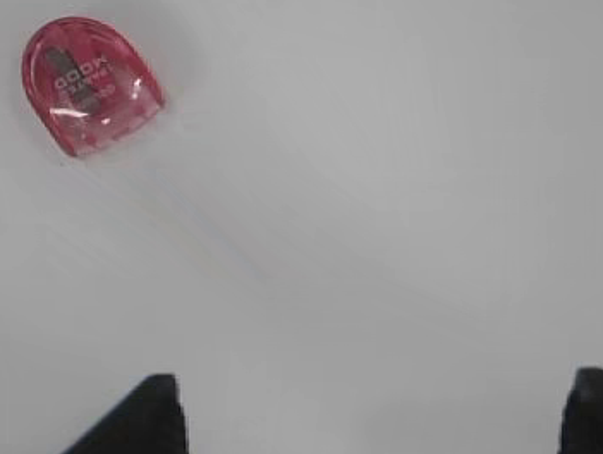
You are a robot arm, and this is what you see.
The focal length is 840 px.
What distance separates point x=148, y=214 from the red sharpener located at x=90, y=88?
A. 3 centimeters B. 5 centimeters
B.

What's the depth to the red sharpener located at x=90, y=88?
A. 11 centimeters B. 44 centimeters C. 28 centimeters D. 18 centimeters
C.

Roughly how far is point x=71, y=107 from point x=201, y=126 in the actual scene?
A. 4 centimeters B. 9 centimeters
A.

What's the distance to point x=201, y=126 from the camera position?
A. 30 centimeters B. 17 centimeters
A.

